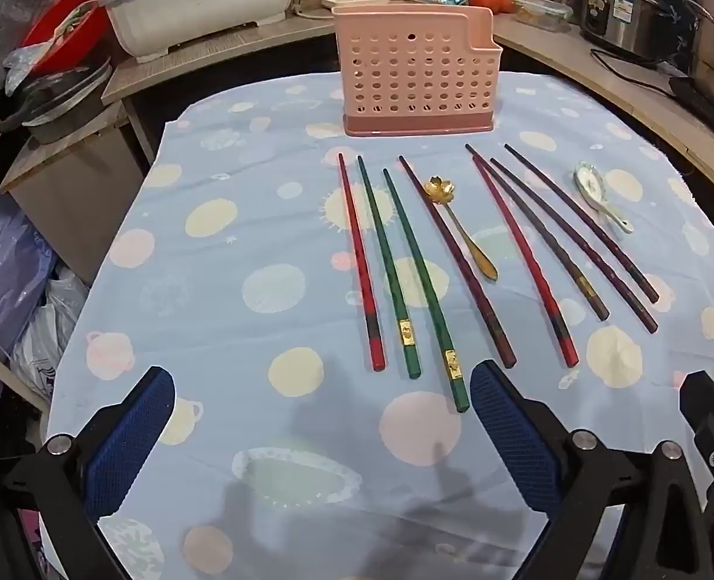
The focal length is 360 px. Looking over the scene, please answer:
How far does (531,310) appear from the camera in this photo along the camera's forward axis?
0.792ft

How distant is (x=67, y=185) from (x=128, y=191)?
0.151 m

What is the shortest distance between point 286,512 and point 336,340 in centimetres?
11.4

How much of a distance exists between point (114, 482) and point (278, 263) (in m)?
0.224

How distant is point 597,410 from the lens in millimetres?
191

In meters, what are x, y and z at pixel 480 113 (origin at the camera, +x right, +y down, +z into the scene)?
(0.151, -0.204, 0.377)

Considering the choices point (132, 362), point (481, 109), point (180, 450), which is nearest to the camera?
point (180, 450)

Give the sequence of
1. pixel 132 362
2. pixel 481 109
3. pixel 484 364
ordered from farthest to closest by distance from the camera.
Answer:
1. pixel 481 109
2. pixel 132 362
3. pixel 484 364

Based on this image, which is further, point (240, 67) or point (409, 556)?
point (240, 67)

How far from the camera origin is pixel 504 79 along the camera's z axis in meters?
0.505

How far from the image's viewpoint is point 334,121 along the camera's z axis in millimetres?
412

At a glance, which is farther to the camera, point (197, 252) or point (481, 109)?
point (481, 109)

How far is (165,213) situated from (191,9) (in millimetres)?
505

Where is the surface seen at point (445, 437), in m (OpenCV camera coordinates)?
(0.052, 0.085, 0.194)

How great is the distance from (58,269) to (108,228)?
0.748 feet

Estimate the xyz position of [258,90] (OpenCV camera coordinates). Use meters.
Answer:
(-0.152, -0.316, 0.498)

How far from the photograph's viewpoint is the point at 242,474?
183mm

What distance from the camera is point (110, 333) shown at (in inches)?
9.37

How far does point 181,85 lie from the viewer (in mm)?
564

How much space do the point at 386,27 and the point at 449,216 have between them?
198 mm

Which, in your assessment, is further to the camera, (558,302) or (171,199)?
(171,199)

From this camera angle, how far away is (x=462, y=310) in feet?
0.807

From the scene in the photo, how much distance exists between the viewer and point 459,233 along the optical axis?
0.951 feet
